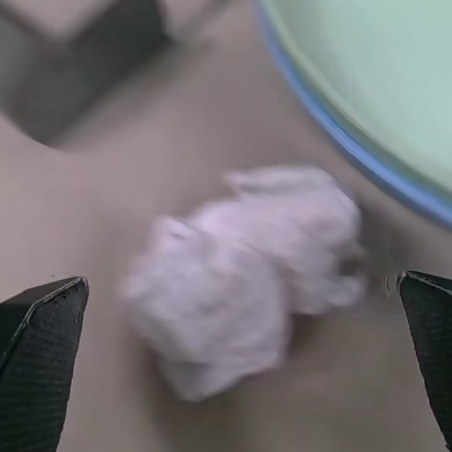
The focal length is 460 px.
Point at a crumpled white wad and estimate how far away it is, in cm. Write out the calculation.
Pixel: (232, 274)
Opposite edges: (147, 340), (353, 201)
Span in pixels = sqrt((353 - 147)^2 + (340 - 201)^2) = 249 px
Physical span: about 5.6 cm
Depth = focal length * physical span / span in pixels = 460 * 5.6 / 249 = 10.3 cm
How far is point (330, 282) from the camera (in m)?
0.104
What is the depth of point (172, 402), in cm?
10.7
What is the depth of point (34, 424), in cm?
7.1
